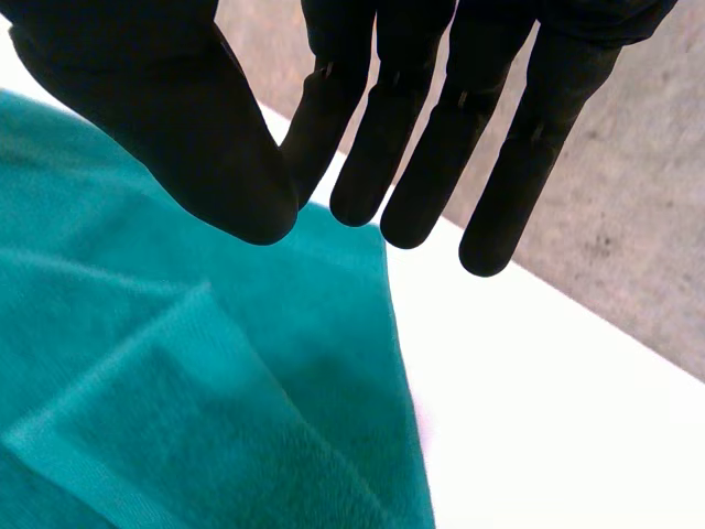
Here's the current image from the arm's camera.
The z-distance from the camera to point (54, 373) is 18.9 cm.
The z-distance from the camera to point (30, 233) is 25.5 cm.
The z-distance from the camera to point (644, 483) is 27.7 cm.
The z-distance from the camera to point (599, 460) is 27.9 cm.
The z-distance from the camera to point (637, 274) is 47.2 cm.
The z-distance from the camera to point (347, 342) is 28.0 cm.
